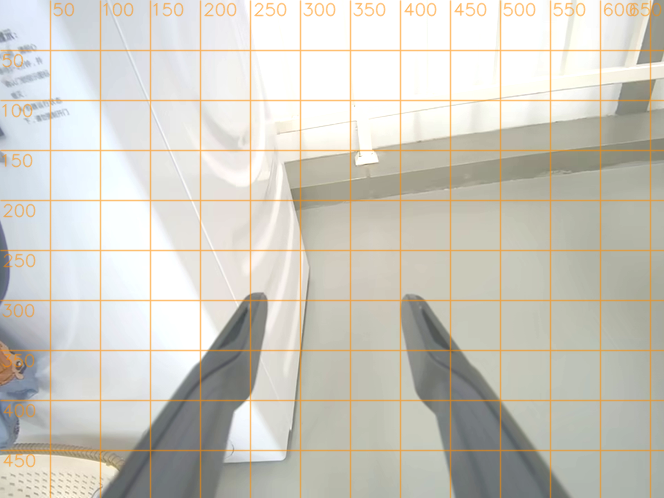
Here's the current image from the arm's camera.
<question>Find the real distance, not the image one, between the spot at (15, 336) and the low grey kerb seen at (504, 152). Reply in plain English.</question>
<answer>Straight-line distance, the spot at (15, 336) to the low grey kerb seen at (504, 152): 1.160 m.</answer>
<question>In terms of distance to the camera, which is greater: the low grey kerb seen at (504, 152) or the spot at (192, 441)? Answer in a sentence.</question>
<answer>For the low grey kerb seen at (504, 152) versus the spot at (192, 441), the deeper object is the low grey kerb seen at (504, 152).</answer>
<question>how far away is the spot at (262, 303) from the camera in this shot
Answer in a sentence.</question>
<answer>The camera sees the spot at (262, 303) at a depth of 0.099 m.</answer>
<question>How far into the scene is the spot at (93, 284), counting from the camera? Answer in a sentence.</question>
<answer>From the viewpoint of this photo, the spot at (93, 284) is 0.256 m away.</answer>
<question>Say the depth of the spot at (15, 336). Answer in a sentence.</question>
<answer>From the lens, the spot at (15, 336) is about 0.315 m away.</answer>
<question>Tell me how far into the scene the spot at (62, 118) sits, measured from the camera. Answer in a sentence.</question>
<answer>Measured from the camera, the spot at (62, 118) is 0.190 m away.</answer>
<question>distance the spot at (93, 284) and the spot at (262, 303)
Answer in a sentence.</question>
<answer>A string stretched from the spot at (93, 284) to the spot at (262, 303) would measure 0.228 m.</answer>
